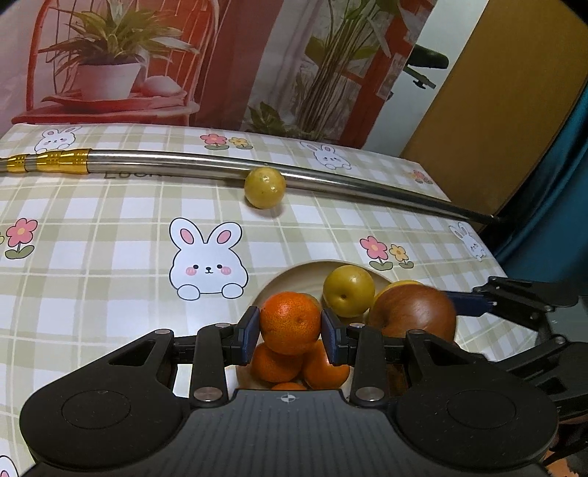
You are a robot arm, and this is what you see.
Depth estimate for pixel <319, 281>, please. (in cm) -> 25.5
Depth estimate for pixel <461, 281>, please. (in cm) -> 36.3
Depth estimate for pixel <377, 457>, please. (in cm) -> 3.9
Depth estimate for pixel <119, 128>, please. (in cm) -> 34.4
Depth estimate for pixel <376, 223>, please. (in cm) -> 38.1
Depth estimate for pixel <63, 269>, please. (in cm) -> 18.1
